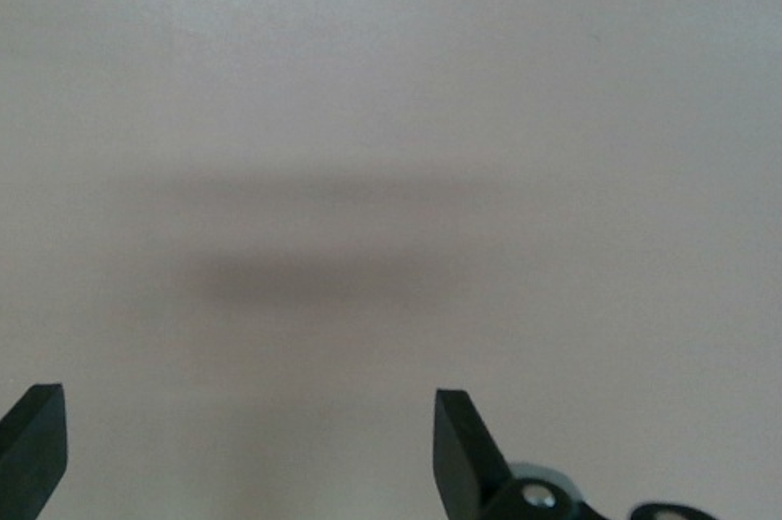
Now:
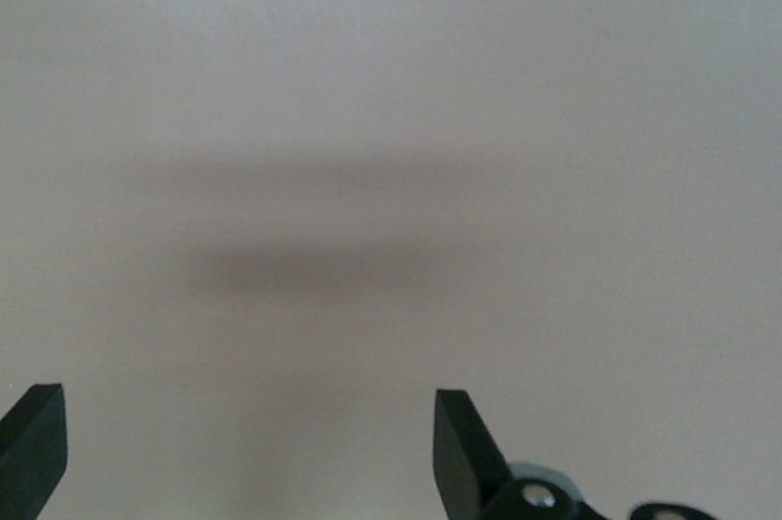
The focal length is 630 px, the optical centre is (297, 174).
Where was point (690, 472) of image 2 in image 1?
[680, 469]
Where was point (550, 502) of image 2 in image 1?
on the gripper
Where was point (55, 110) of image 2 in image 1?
[60, 109]
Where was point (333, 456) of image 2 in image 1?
[329, 452]
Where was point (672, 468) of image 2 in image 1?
[662, 466]
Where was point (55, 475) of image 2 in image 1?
on the gripper
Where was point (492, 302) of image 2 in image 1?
[486, 300]
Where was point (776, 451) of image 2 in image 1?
[763, 448]
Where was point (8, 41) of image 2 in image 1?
[15, 40]
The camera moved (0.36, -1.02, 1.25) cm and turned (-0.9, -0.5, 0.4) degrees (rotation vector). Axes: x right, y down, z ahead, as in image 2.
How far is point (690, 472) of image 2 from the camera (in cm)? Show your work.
Match in image 1: (680, 469)
Lens distortion: small
With the camera's turn undone = (680, 469) rotated by (0.9, 0.5, -0.4) degrees = (687, 456)
Disparity in y = 456 - 472 = -16 px
Pixels from centre = 456 - 174 = 282 px
Depth = (focal length * move down - pixels from centre * move ahead) / disparity = (630 * (-1.02) - 282 * 1.25) / (-16) = (-642.6 - 352.5) / (-16) = -995.1 / (-16) = 62.2 cm
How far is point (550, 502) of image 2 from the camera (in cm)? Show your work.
Match in image 1: it moves with the camera, so can't triangulate
Depth by eye: about 10.1 cm
